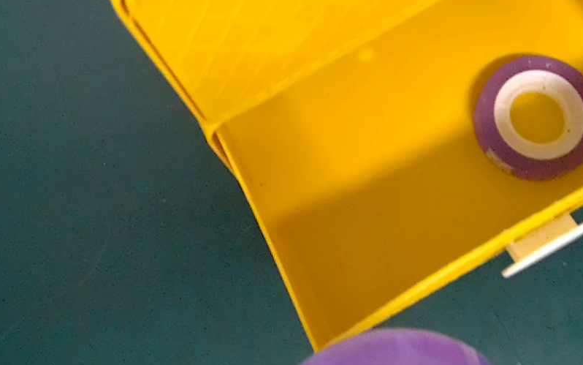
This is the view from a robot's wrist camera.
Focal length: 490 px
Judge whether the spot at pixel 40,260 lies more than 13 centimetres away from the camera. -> yes
